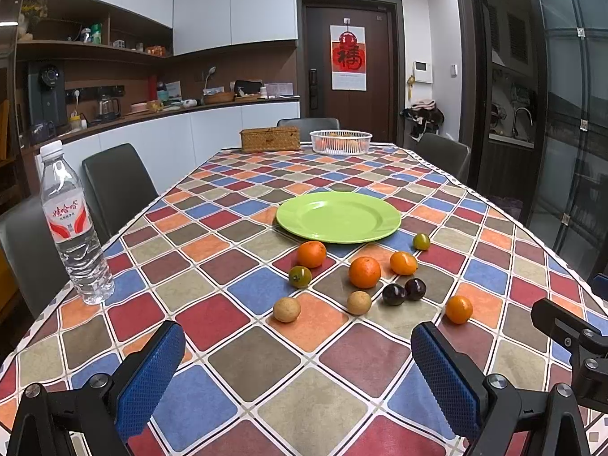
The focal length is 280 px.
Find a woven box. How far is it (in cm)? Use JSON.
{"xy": [274, 137], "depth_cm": 110.3}
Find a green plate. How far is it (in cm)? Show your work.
Position in the image: (324, 216)
Edges: (276, 213), (400, 222)
Span in the image = √((400 - 276)² + (222 - 213)²) = 124 px
Actual span ≈ 21.6 cm
Depth = focal length · actual span / span in the image = 280 · 21.6 / 124 = 48.8 cm
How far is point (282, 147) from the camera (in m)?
1.120
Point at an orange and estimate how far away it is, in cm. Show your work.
Position in the image: (364, 273)
Edges: (348, 272), (381, 272)
Span in the image = 381 - 348 = 33 px
Actual span ≈ 3.9 cm
Depth = focal length · actual span / span in the image = 280 · 3.9 / 33 = 33.1 cm
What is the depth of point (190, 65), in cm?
193.6
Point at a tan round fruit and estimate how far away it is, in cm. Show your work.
Position in the image: (287, 309)
Edges: (273, 309), (300, 309)
Span in the image = 300 - 273 = 27 px
Actual span ≈ 2.8 cm
Depth = focal length · actual span / span in the image = 280 · 2.8 / 27 = 29.0 cm
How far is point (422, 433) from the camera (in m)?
0.162
